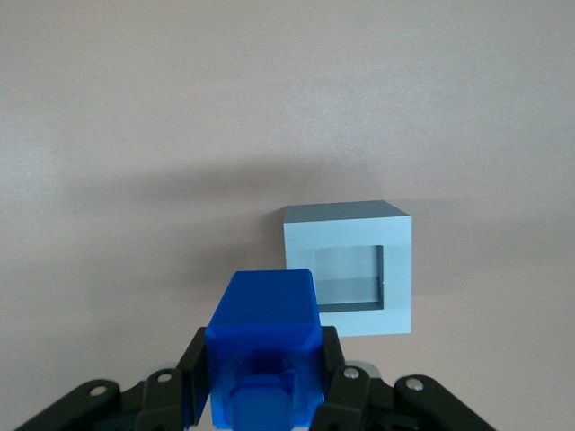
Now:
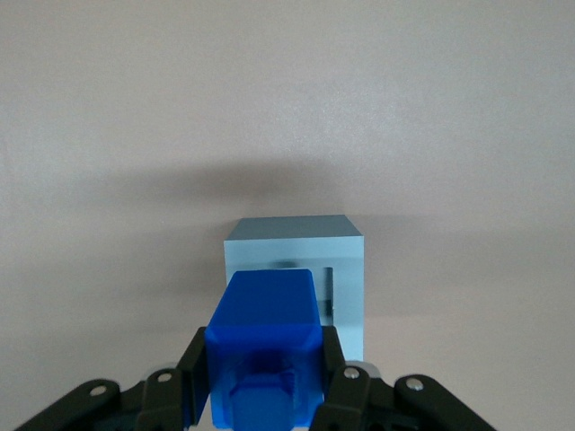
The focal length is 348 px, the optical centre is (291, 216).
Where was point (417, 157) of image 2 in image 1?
[450, 144]
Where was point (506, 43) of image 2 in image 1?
[534, 33]
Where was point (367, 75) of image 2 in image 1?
[402, 69]
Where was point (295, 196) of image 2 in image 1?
[336, 184]
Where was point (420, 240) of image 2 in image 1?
[454, 222]
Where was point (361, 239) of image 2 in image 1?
[409, 219]
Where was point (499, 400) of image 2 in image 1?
[531, 372]
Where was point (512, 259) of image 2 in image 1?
[542, 238]
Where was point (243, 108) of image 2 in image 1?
[288, 102]
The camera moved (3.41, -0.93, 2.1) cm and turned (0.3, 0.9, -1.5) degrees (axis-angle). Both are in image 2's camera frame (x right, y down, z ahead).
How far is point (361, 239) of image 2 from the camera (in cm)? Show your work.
In image 1: (409, 219)
Lens distortion: small
Corrected for the turn = (409, 219) rotated by (-0.3, -0.9, 1.5) degrees = (403, 224)
Disparity in x = 403 − 361 = 42 px
Pixels from centre = 403 − 291 = 112 px
Depth = (focal length × move right − pixels from centre × move ahead) ÷ disparity = (348 × 3.41 − 112 × 2.1) ÷ 42 = (1186.68 − 235.2) ÷ 42 = 951.48 ÷ 42 = 22.7 cm
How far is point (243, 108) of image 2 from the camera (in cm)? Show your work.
In image 1: (288, 102)
Lens distortion: small
Corrected for the turn = (288, 102) rotated by (-0.3, -0.9, 1.5) degrees = (285, 104)
Disparity in x = 285 − 243 = 42 px
Pixels from centre = 285 − 291 = -6 px
Depth = (focal length × move right − pixels from centre × move ahead) ÷ disparity = (348 × 3.41 − (-6) × 2.1) ÷ 42 = (1186.68 − (-12.6)) ÷ 42 = 1199.28 ÷ 42 = 28.6 cm
